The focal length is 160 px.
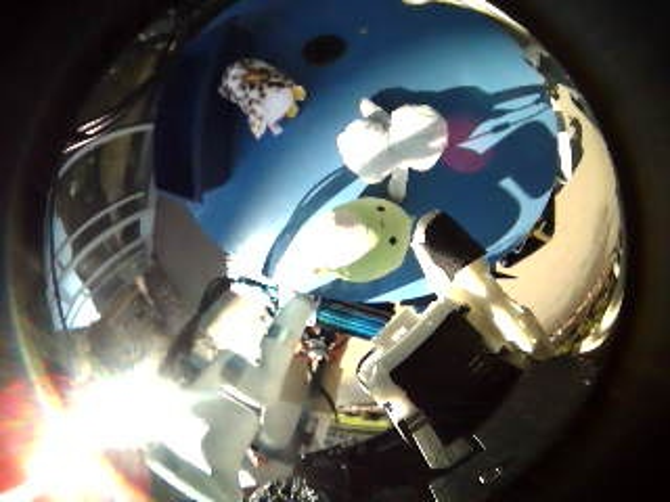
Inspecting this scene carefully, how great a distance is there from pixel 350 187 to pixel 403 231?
0.395ft

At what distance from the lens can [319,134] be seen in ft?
0.751

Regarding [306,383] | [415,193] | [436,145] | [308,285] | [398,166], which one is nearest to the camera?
[436,145]

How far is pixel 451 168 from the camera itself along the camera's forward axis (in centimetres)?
20.3

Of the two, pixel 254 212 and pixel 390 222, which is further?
pixel 254 212

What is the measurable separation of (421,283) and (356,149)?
29.4 centimetres

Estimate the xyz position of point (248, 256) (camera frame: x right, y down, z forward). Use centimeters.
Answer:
(-23.5, 2.6, 40.4)

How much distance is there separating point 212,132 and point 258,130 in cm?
13.0

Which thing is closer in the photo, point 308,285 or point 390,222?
point 390,222

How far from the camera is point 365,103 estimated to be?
0.549 ft

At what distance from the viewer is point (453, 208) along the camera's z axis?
9.12 inches

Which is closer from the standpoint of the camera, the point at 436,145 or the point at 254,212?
the point at 436,145

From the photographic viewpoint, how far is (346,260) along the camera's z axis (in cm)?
20.8

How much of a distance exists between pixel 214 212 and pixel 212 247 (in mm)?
1572

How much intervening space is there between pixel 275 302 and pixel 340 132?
1.762 ft

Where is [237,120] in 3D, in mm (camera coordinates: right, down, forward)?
(-196, -257, 235)

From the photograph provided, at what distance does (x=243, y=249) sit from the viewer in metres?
0.397

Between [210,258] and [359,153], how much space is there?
2.118 metres

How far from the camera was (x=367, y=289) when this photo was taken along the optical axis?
0.360 meters

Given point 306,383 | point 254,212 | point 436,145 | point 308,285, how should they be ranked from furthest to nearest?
point 306,383 → point 308,285 → point 254,212 → point 436,145

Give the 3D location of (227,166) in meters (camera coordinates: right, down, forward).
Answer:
(-0.234, -0.176, 0.285)

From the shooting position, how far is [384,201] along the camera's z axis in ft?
0.700

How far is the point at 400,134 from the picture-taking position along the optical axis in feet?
0.475
